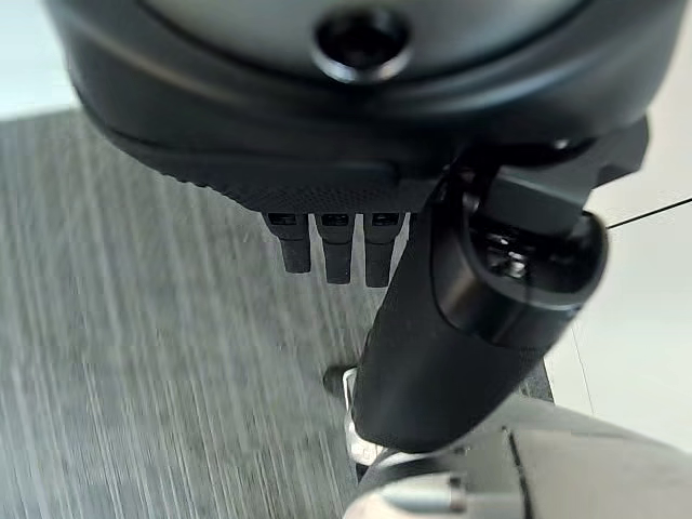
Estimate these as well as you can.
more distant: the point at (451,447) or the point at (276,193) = point at (451,447)
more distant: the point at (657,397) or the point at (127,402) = point at (127,402)
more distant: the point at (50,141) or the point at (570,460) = point at (50,141)
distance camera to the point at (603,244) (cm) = 6.0
